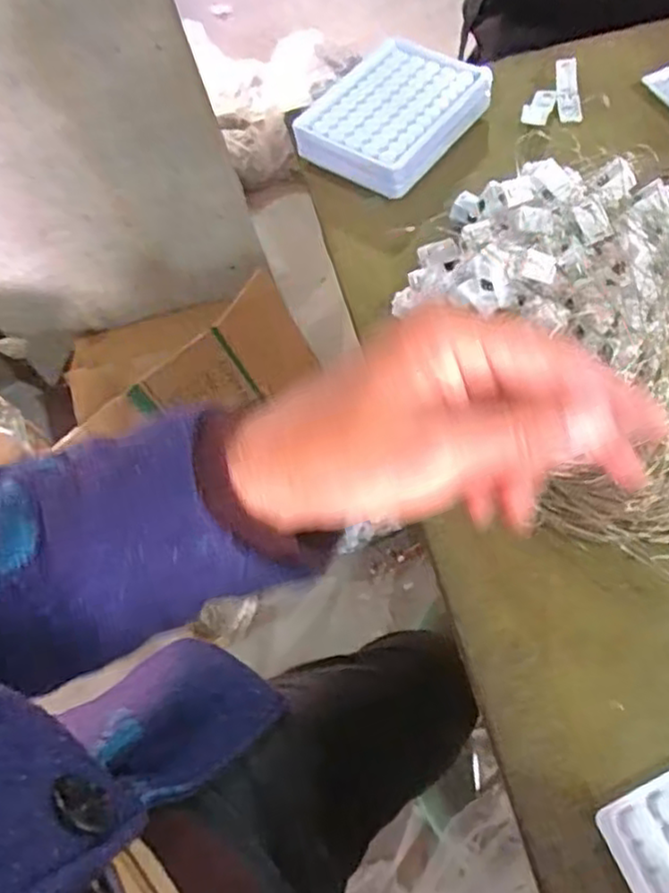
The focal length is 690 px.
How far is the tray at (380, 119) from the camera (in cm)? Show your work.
Endpoints: (297, 151), (491, 71)
Actual size ~ 16.2 cm
Size in the image = sqrt((491 - 297)**2 + (151 - 71)**2) = 210 px
Distance = focal length * actual size / size in the image = 690 * 16.2 / 210 = 53.2 cm
